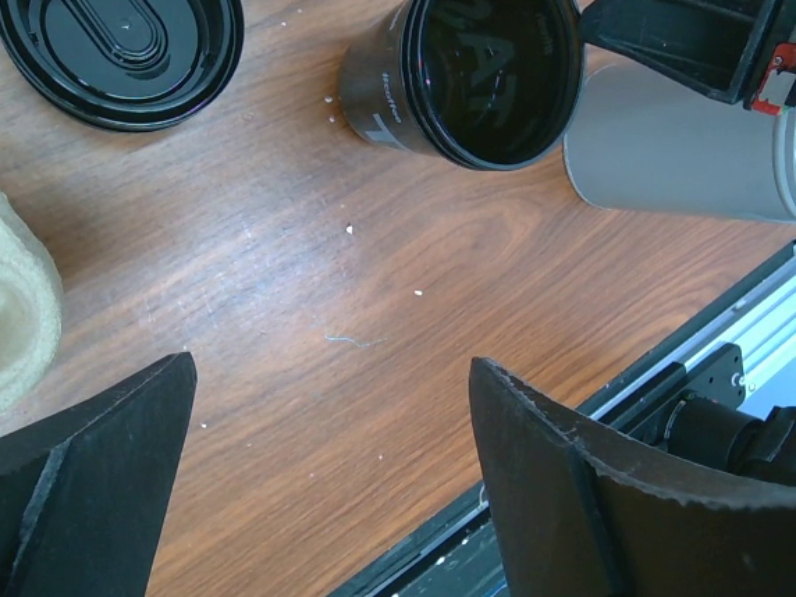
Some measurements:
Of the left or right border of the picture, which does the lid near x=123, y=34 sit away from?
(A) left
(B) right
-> B
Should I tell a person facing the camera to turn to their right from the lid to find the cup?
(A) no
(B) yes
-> A
